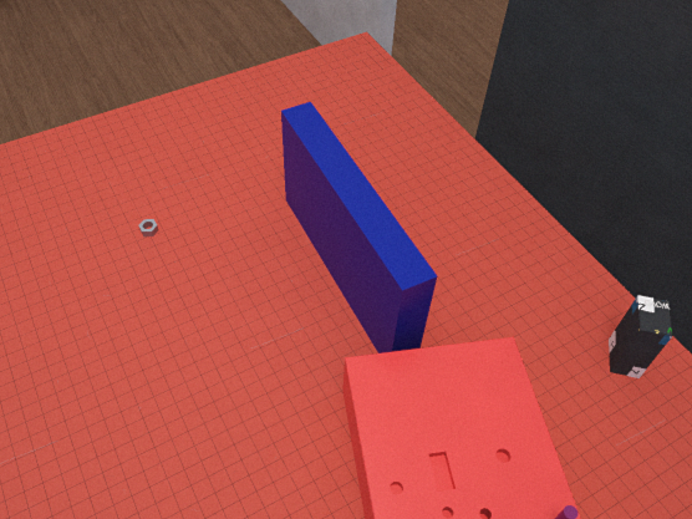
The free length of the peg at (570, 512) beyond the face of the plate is 0.026m.
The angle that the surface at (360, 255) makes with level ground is 90 deg.
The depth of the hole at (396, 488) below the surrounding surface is 0.005m.
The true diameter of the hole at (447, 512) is 0.006m.
